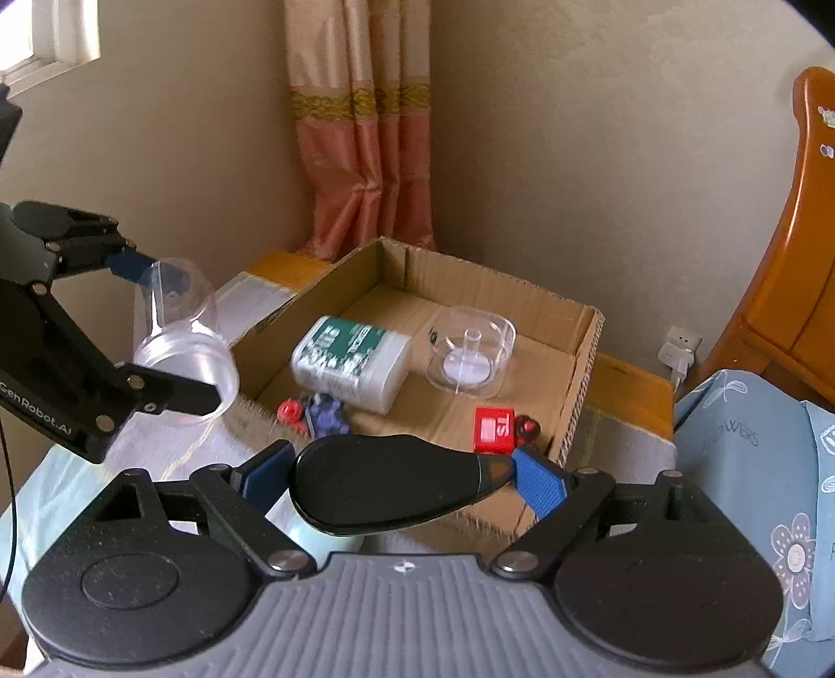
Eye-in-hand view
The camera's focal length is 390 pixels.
**If the image were wrongly displayed as its mirror image, which way would one look from the green-and-white bottle at (349, 360) to find the wall socket, right or left?**
Left.

**If a tape measure were stretched from the green-and-white bottle at (349, 360) to the red toy car, which way would it unroll in the image, right or left?**
Right.

**Which direction, right or left, must x grow across the image so that the red toy car gets a smaller x than the wall socket?**
Right.

**If the green-and-white bottle at (349, 360) were moved to exactly where the wall socket is, would it look bigger in the photo?**
No.

**In 'the red toy car is ___ the camera than the wall socket', which phrase, closer to or farther from, would make the sentence right?**
Closer to.

